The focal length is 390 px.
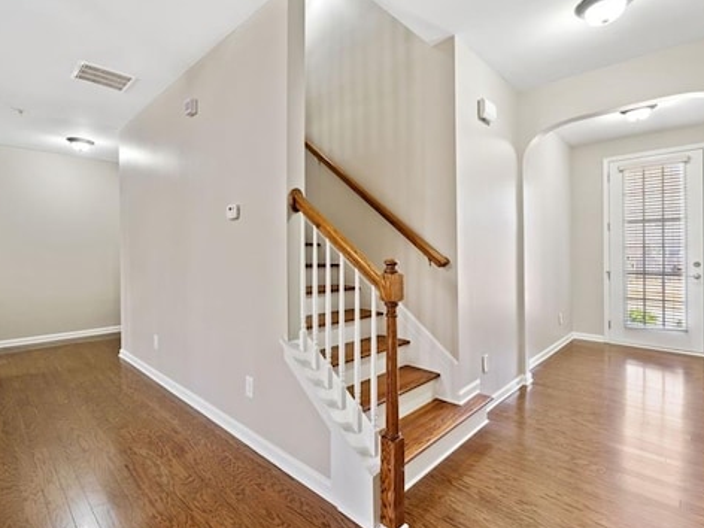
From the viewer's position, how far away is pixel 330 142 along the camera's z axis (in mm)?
3306

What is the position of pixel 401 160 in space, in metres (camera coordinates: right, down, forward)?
(0.36, -0.78, 2.83)

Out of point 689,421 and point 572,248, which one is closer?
point 689,421

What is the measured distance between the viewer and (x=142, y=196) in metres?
3.70

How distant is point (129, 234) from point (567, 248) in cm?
523

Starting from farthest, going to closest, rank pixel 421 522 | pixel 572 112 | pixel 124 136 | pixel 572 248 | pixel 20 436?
pixel 572 248, pixel 124 136, pixel 572 112, pixel 20 436, pixel 421 522

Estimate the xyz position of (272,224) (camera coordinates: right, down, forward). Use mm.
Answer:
(-455, -229, 2162)

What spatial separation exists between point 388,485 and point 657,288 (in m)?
4.53

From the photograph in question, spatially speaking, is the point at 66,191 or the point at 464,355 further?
the point at 66,191

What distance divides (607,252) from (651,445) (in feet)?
10.2

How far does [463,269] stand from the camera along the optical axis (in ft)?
8.59

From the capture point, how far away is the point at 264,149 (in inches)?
87.1

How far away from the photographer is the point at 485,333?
291 cm

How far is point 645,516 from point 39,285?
253 inches

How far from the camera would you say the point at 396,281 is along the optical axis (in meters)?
1.67

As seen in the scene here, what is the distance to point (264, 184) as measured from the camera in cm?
221

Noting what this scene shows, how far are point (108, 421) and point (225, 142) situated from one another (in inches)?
83.1

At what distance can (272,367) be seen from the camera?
7.21 ft

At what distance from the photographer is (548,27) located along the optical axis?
2.39m

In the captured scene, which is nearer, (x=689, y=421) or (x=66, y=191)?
(x=689, y=421)

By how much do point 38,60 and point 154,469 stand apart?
9.75 feet

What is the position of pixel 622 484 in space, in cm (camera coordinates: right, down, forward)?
(137, 111, 204)

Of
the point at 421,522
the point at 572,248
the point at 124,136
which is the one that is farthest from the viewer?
the point at 572,248
